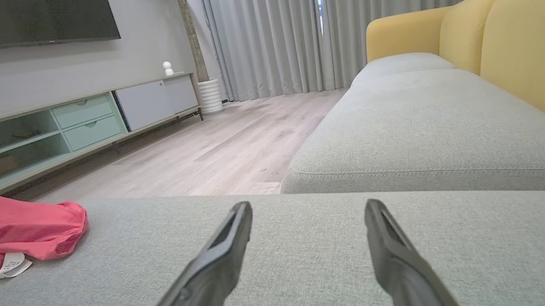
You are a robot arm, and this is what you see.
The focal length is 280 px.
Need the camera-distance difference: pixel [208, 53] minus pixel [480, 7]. 2.65 m
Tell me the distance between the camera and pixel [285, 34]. 3.57 m
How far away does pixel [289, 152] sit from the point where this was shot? 1.67 m
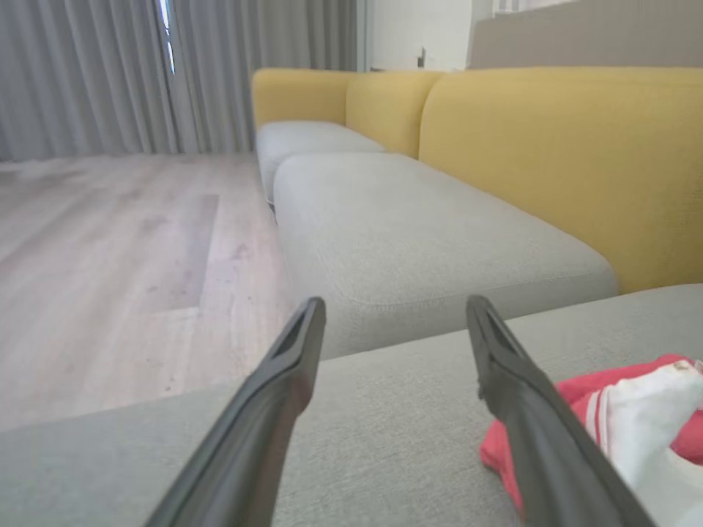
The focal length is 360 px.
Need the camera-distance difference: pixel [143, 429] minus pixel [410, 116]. -1.27 m
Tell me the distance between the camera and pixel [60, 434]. 0.28 m
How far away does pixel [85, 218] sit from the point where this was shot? 1.77 m
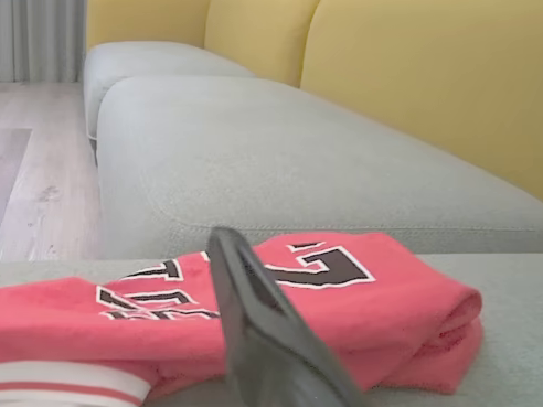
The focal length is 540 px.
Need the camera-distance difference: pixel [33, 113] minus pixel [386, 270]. 2.14 m
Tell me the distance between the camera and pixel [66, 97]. 2.86 m
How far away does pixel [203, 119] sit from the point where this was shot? 1.01 m
